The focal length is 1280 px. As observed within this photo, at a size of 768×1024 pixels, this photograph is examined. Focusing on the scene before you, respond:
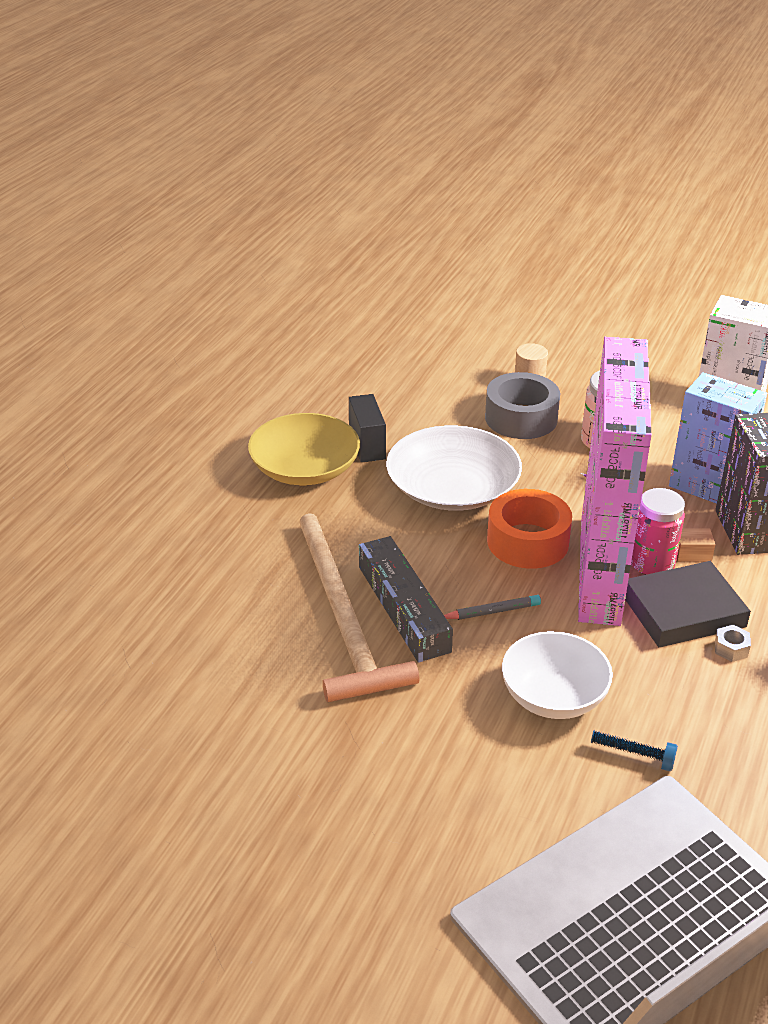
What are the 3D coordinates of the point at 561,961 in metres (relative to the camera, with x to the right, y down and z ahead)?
(0.167, 0.424, 1.206)

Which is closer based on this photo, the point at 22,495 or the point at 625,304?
the point at 22,495

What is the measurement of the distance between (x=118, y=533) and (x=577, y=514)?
24.63 inches

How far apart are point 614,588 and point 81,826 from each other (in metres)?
0.67

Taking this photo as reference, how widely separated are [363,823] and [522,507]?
21.47 inches

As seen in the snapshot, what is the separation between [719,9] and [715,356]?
204.3 cm

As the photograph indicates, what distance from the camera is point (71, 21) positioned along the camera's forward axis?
134.83 inches

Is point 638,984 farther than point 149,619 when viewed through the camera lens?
No

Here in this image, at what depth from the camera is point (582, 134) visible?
111.06 inches

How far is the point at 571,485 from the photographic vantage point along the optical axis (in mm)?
1812

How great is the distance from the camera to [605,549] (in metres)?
1.51

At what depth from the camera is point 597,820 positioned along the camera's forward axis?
4.384 ft

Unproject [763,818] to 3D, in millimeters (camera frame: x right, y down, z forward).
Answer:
(402, 324, 1354)

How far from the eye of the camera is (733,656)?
1531mm

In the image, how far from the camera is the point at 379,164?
2690 millimetres

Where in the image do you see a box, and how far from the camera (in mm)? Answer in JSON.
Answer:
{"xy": [737, 343], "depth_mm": 1864}

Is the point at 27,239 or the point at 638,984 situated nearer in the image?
the point at 638,984

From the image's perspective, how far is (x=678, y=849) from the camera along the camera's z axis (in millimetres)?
1308
